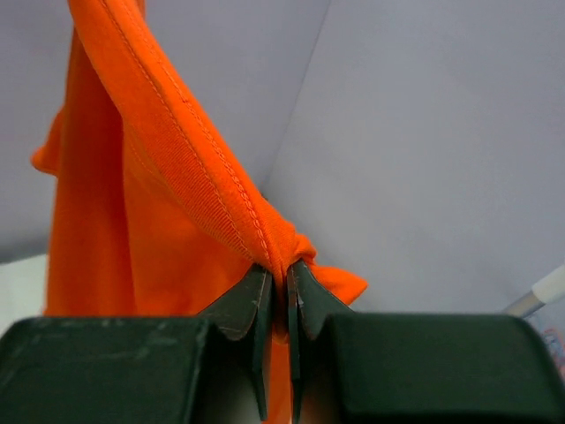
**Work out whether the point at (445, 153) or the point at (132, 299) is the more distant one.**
The point at (445, 153).

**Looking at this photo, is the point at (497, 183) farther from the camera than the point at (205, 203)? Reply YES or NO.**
YES.

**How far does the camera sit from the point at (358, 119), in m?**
0.769m.

